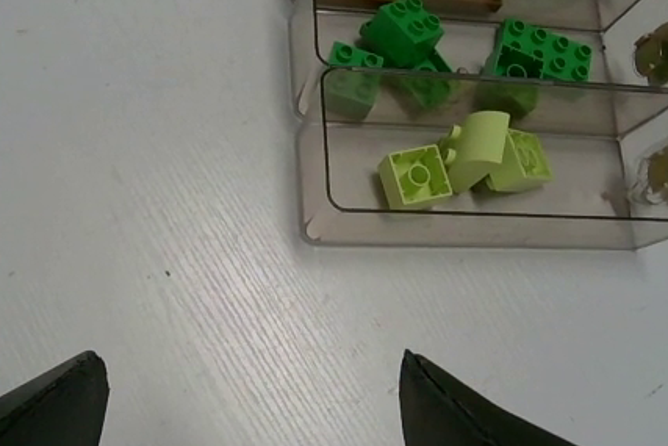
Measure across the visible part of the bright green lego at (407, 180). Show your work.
Actual size ≈ 3.7 cm
Opposite edges: (383, 186), (446, 172)
Size in pixels = √((446 - 383)² + (186 - 172)²) = 65 px
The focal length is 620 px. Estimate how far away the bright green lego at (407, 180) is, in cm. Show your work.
Depth = focal length × actual size / size in pixels = 620 × 3.7 / 65 = 35.3 cm
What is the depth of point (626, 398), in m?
0.375
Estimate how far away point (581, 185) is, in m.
0.398
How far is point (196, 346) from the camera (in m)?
0.336
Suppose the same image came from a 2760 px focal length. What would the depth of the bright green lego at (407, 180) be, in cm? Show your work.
Depth = focal length × actual size / size in pixels = 2760 × 3.7 / 65 = 157.1 cm
